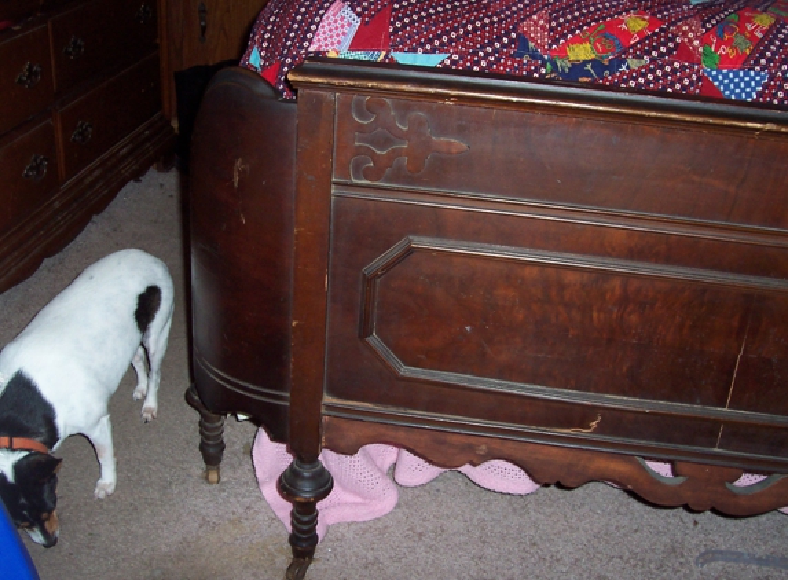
So how far away from us is the wooden bed footboard at (241, 253) in this picture? About 1.95 metres.
How far away from the viewer does the spot at (769, 334) sit? About 1.89 metres.
Depth ordering question: the spot at (98, 287) in front of the spot at (462, 151) relative to the camera? Reply YES or NO. NO.
Next, the distance between the turned wooden bed leg at (208, 436) and the wooden bed footboard at (241, 253). About 0.59 metres.
What's the camera depth reading for the turned wooden bed leg at (208, 436)? About 2.41 metres.
How far off is the spot at (714, 485) from whoever took this picture? About 2.03 metres.
